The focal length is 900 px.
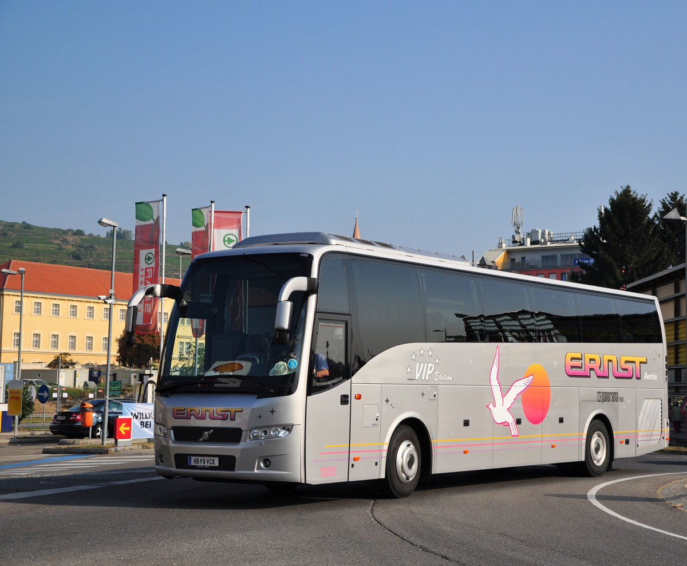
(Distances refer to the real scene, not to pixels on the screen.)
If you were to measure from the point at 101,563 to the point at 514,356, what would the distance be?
32.3 feet

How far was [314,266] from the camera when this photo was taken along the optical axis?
11.9 meters

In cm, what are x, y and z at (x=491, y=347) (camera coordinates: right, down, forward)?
(252, 109, 1534)

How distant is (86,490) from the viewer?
44.5 ft

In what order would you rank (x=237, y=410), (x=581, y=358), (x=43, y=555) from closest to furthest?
(x=43, y=555) → (x=237, y=410) → (x=581, y=358)

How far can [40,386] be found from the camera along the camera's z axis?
34938mm

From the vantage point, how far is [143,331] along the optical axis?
32.2 meters

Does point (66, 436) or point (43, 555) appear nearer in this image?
point (43, 555)

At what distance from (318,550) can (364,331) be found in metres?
4.62

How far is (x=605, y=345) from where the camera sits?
18719 mm

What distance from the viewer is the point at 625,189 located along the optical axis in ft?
240

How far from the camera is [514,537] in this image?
9492 millimetres

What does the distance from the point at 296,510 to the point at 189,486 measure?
3598 millimetres

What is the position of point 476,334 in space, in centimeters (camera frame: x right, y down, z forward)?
(220, 86, 1496)

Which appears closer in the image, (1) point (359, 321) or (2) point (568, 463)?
(1) point (359, 321)

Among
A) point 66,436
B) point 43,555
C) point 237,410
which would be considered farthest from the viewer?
point 66,436

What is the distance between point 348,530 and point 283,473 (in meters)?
1.73

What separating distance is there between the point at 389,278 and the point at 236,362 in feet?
9.50

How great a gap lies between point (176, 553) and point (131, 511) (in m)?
3.08

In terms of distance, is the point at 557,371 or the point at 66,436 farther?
the point at 66,436

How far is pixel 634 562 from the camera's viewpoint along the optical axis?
8.36 m

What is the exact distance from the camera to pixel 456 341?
570 inches

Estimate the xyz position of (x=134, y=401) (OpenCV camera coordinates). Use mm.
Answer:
(-8046, 4546, 34688)
